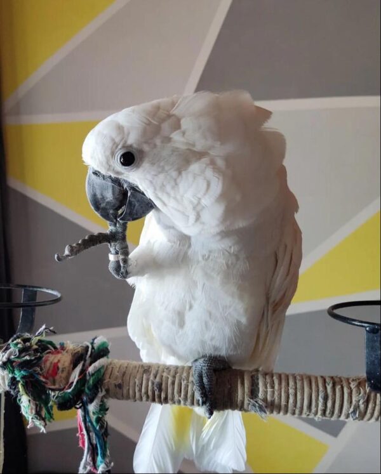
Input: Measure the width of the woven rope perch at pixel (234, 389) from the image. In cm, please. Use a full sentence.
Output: The woven rope perch at pixel (234, 389) is roughly 3 centimeters across.
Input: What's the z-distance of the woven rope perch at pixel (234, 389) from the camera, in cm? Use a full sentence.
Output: From where the picture was taken, the woven rope perch at pixel (234, 389) is about 58 centimeters away.
